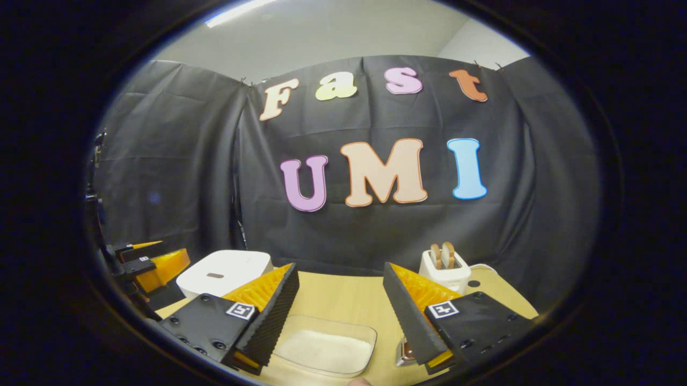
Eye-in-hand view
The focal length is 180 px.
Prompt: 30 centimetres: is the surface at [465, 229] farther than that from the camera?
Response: yes

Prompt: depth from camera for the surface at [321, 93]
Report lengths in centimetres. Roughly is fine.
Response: The camera is 80 centimetres from the surface at [321, 93].

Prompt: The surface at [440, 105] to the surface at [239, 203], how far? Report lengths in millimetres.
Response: Approximately 1297 millimetres.

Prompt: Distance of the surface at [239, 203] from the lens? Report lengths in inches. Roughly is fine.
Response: Maybe 35 inches.

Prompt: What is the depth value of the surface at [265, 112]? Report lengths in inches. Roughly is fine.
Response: Looks like 33 inches.

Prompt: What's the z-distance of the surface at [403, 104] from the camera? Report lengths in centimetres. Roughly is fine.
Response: Roughly 73 centimetres from the viewpoint.

